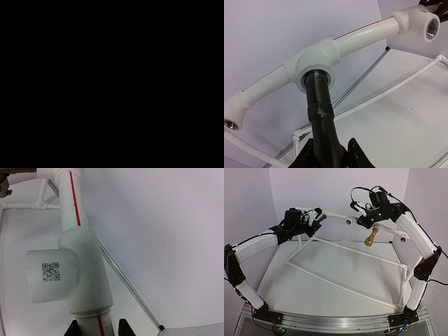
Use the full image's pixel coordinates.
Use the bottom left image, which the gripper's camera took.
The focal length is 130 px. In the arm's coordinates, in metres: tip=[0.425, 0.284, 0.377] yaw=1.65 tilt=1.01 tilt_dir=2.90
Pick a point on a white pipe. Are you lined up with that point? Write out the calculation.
White pipe: pixel (96, 330)
Going straight down, the gripper lands at: (103, 323)
Error right in the image: about -0.013 m
Error up in the image: about -0.004 m
Image right, in the arm's axes = (cos(yaw), sin(yaw)) = (cos(1.65), sin(1.65)) = (-0.079, 0.997)
Image up, in the arm's axes = (-sin(yaw), cos(yaw)) = (-0.997, -0.079)
Move = error right * image right + error up * image up = -0.013 * (-0.079, 0.997) + (-0.004) * (-0.997, -0.079) = (0.005, -0.013) m
Target = tip + move = (0.425, 0.284) + (0.005, -0.013) = (0.430, 0.271) m
Distance to move = sqrt(0.005^2 + (-0.013)^2) = 0.014 m
Lined up (within 0.02 m)? 0.014 < 0.02, so yes
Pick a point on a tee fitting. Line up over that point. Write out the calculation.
Tee fitting: pixel (78, 274)
Going straight down, the gripper lands at: (103, 323)
Error right in the image: about -0.028 m
Error up in the image: about 0.032 m
Image right, in the arm's axes = (cos(yaw), sin(yaw)) = (cos(1.65), sin(1.65)) = (-0.079, 0.997)
Image up, in the arm's axes = (-sin(yaw), cos(yaw)) = (-0.997, -0.079)
Move = error right * image right + error up * image up = -0.028 * (-0.079, 0.997) + 0.032 * (-0.997, -0.079) = (-0.030, -0.030) m
Target = tip + move = (0.425, 0.284) + (-0.030, -0.030) = (0.395, 0.254) m
Distance to move = sqrt((-0.030)^2 + (-0.030)^2) = 0.042 m
Lined up already (within 0.02 m)? 0.042 >= 0.02, so no
